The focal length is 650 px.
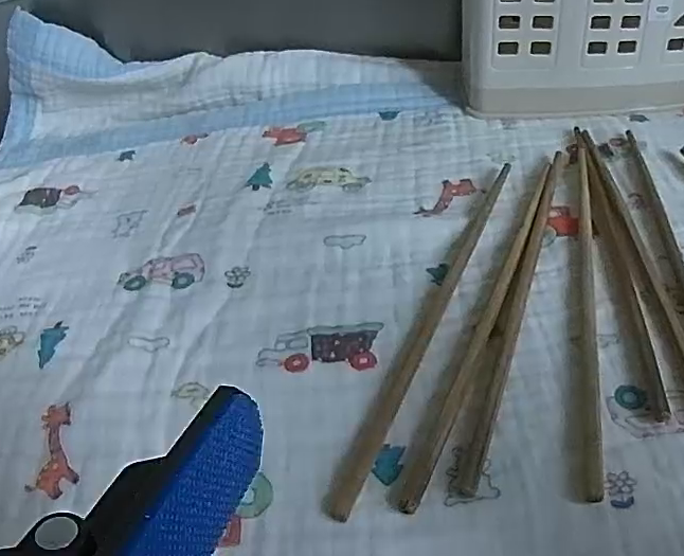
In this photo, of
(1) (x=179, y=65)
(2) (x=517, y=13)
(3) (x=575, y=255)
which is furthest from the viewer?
(1) (x=179, y=65)

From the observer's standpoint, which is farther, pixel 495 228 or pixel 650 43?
pixel 650 43

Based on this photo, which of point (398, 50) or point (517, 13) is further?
point (398, 50)

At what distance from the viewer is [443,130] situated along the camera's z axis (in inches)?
16.99

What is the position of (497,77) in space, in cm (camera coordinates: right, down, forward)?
(10.2, -13.6, 41.9)

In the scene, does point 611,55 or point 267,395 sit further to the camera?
point 611,55

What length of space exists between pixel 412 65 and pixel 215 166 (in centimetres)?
17.3

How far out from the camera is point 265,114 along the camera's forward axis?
474 mm

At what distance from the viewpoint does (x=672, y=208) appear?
33.4 cm

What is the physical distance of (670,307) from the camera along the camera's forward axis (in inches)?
10.78

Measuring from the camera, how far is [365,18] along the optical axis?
484 millimetres

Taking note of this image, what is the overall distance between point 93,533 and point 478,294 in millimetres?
253

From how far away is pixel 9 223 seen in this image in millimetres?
414

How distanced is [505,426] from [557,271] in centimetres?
9.7

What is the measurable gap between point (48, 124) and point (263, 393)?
366mm

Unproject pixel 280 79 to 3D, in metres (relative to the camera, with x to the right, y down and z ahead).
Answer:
(-0.051, -0.146, 0.479)

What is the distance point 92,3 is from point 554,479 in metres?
0.486

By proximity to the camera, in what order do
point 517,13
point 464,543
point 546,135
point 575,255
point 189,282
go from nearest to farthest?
1. point 464,543
2. point 575,255
3. point 189,282
4. point 517,13
5. point 546,135

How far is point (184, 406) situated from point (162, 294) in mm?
79

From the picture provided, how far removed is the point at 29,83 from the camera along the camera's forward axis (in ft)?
1.609

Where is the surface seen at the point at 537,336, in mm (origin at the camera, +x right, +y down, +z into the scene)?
(87, 27, 283)

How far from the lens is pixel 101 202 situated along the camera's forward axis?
0.418 metres

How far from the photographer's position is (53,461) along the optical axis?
266 millimetres
